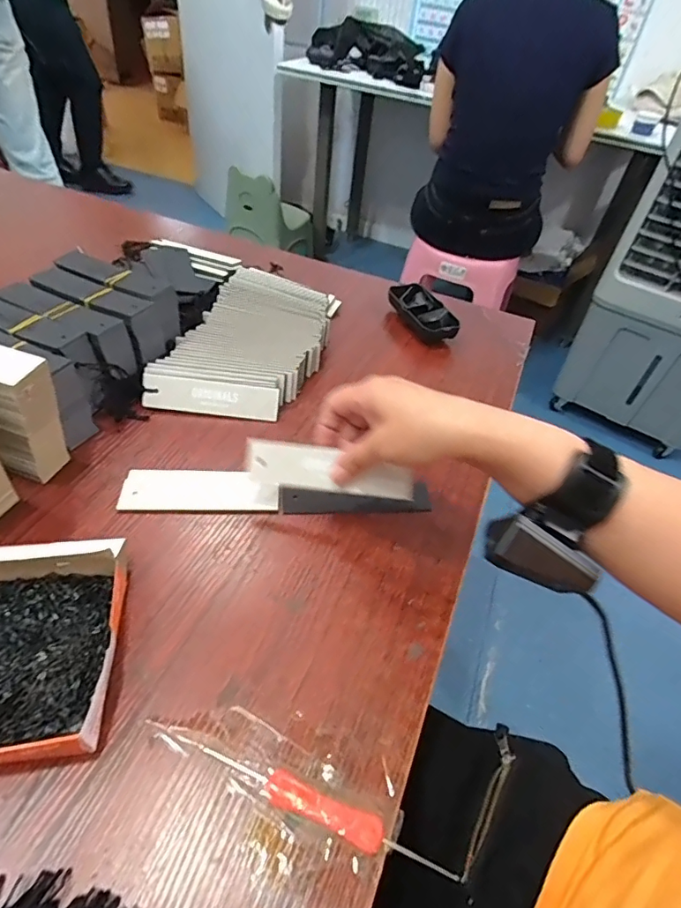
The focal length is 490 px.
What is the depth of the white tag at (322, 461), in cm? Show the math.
Edges: (245, 462), (414, 480)
True span: about 13.0 cm
Span in the image = sqrt((414 - 245)^2 + (480 - 462)^2) = 170 px
Depth = focal length * true span / span in the image = 490 * 13.0 / 170 = 37.5 cm
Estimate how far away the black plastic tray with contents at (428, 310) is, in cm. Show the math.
Edges: (394, 285), (449, 340)
True span: about 9.7 cm
Span in the image = sqrt((449 - 394)^2 + (340 - 285)^2) = 78 px
Depth = focal length * true span / span in the image = 490 * 9.7 / 78 = 60.9 cm
